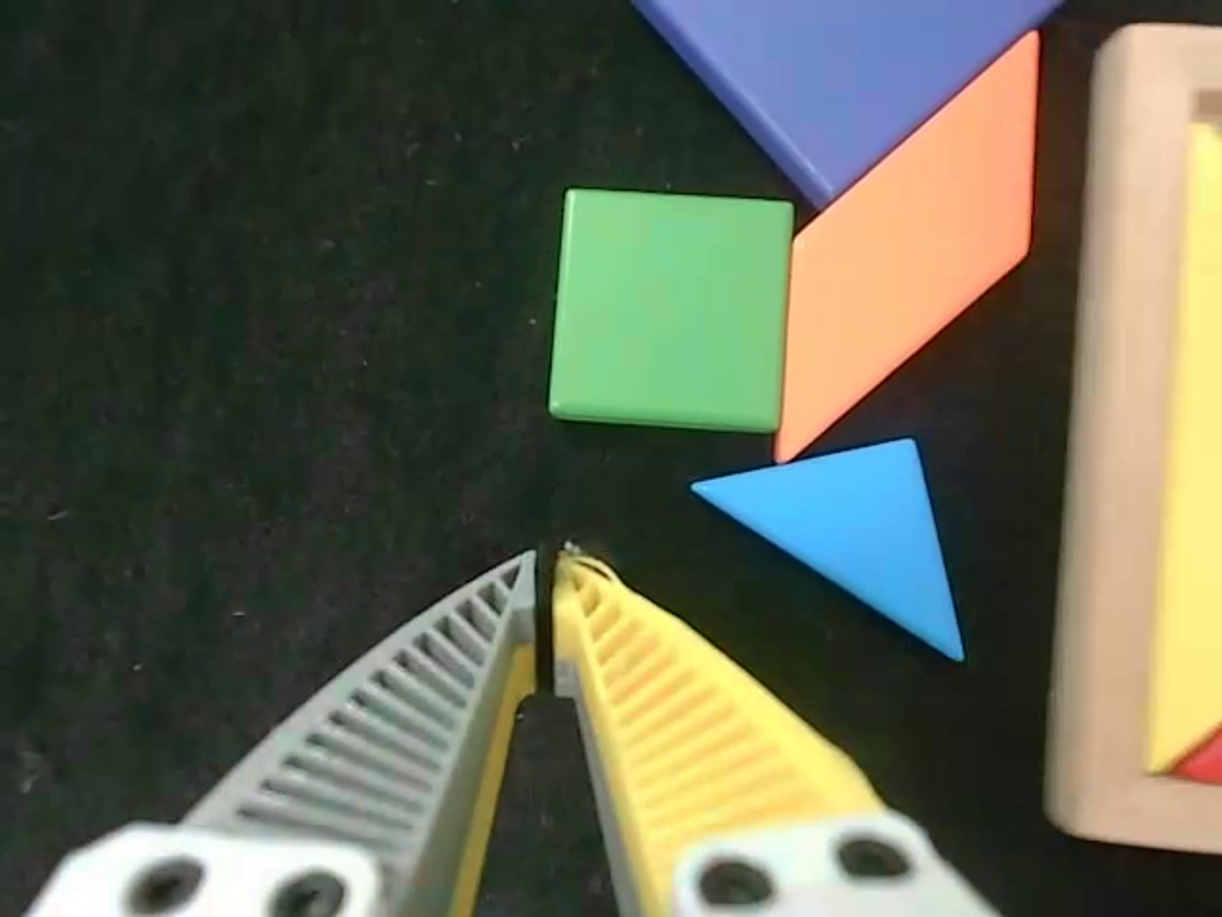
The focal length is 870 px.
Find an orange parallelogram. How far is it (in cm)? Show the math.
Pixel: (936, 224)
Edges: (855, 187), (963, 310)
Size in the image = √((963 − 855)² + (310 − 187)²) = 164 px
True size ≈ 2.5 cm
Depth = focal length × true size ÷ size in the image = 870 × 2.5 ÷ 164 = 13.3 cm
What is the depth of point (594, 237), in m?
0.133
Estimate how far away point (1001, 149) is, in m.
0.130
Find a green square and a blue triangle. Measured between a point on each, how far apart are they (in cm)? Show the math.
Green square: at (673, 295), depth ≈ 13.2 cm
Blue triangle: at (850, 514), depth ≈ 13.0 cm
Difference across the image ≈ 4.2 cm
Depth difference = 13.2 − 13.0 = 0.2 cm
Distance = √(difference across the image² + depth difference²) = √(4.2² + 0.2²) = 4.2 cm
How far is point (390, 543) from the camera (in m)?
0.141
